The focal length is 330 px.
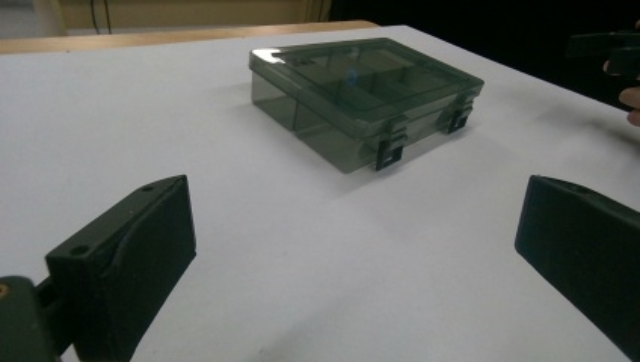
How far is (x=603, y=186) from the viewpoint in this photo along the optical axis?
1.008 ft

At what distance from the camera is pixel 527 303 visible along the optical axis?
0.602ft

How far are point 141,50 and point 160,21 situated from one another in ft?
4.250

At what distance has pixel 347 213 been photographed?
0.701 ft

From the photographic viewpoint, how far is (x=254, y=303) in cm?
15.4

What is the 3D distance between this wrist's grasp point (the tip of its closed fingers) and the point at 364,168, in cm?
14.6

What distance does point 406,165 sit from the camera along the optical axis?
27.1 centimetres

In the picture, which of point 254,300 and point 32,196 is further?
point 32,196

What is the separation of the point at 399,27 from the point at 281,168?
545 mm

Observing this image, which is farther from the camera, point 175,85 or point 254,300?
point 175,85

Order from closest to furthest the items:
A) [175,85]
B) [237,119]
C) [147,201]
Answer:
[147,201] → [237,119] → [175,85]

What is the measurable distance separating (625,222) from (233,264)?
0.498 feet

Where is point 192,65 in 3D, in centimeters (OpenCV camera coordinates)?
(-13.4, -12.2, 34.3)

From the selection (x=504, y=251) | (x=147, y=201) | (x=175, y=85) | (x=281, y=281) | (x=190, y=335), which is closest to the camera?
(x=147, y=201)

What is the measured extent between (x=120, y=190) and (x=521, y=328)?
23.5 centimetres

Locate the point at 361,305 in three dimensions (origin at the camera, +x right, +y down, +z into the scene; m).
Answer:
(0.021, 0.062, 0.163)

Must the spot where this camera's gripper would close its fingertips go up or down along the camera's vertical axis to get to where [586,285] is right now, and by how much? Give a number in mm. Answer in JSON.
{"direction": "down", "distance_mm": 22}

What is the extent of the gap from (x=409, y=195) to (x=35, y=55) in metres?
0.352

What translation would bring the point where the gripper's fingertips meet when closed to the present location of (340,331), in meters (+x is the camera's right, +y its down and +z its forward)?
(0.000, 0.068, 0.040)

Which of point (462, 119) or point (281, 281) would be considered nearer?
point (281, 281)

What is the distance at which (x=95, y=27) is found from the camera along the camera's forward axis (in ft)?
4.163

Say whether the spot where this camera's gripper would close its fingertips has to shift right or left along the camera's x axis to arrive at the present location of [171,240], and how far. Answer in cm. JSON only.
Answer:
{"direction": "left", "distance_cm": 4.6}

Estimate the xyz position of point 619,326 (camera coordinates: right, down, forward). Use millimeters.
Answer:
(64, 31, 69)

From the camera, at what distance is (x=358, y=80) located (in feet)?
0.950

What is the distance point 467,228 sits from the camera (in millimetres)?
223

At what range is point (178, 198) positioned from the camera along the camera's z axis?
0.271 ft

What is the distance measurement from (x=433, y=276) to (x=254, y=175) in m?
0.130
